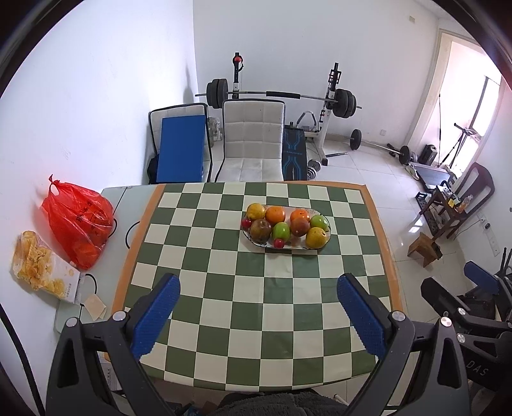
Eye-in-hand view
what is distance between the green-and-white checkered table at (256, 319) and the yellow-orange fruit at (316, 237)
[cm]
Approx. 27.5 cm
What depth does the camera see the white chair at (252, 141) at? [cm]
Approx. 126.4 cm
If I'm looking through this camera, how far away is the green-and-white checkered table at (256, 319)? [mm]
Approx. 452 mm
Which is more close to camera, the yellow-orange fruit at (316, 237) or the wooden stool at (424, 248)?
The yellow-orange fruit
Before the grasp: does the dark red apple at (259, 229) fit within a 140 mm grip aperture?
Yep
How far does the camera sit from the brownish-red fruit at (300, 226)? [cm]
Approx. 53.9 cm
